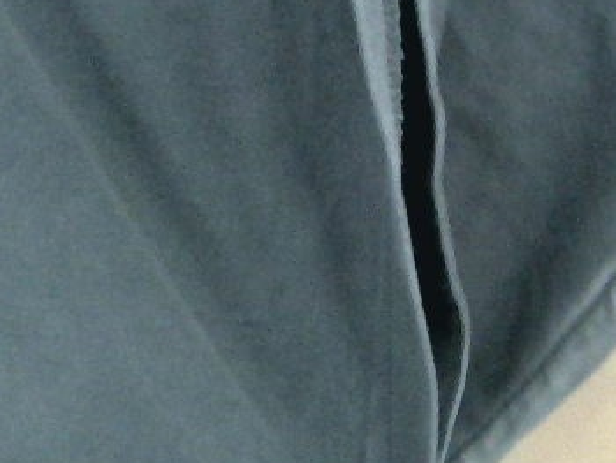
Estimate depth: point (347, 148).
A: 4.1 centimetres
B: 17.4 centimetres
C: 8.4 centimetres
D: 2.0 centimetres
=> B
Can you tell me which is farther away, point (532, 261) or point (368, 354)?
A: point (368, 354)
B: point (532, 261)
=> B
Taking depth into account, what's the distance between point (39, 185) and point (347, 148)?
A: 16.6 centimetres
B: 7.6 centimetres
=> B
I need the actual distance from point (484, 164) to point (532, 261), not the on-screen one.
A: 4.3 centimetres
B: 2.7 centimetres
=> B
Check the photo: how much farther is point (484, 164) than point (328, 32)?
A: 1.5 centimetres
B: 2.7 centimetres
=> B
i need the depth for point (39, 185)
A: 10.2 centimetres
B: 38.2 centimetres
C: 19.7 centimetres
=> C
Say the depth of point (222, 229).
A: 18.9 centimetres
B: 37.8 centimetres
C: 75.6 centimetres
D: 9.5 centimetres
=> A
